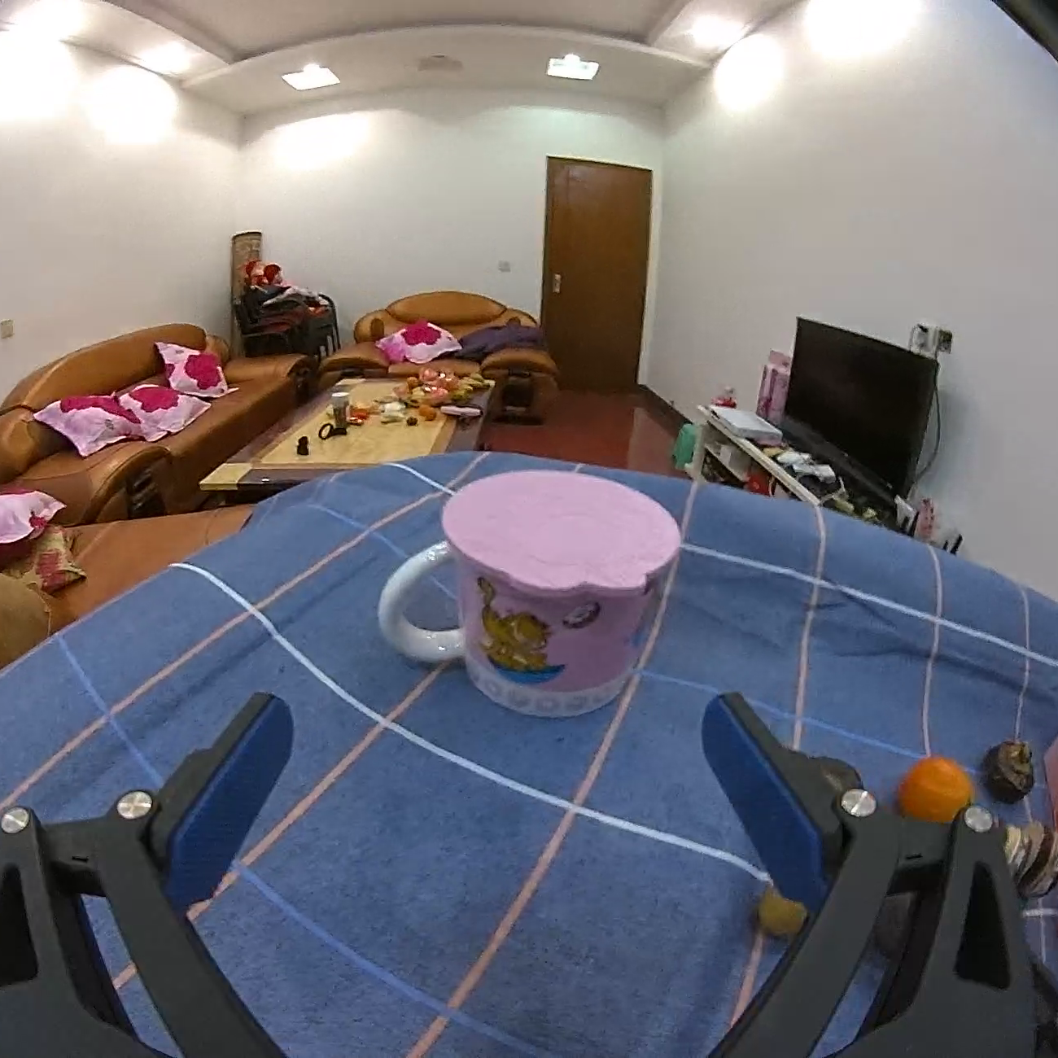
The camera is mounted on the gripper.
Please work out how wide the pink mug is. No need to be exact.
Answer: around 92 mm
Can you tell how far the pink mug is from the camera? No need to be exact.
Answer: around 184 mm
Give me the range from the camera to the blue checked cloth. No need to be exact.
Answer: around 140 mm
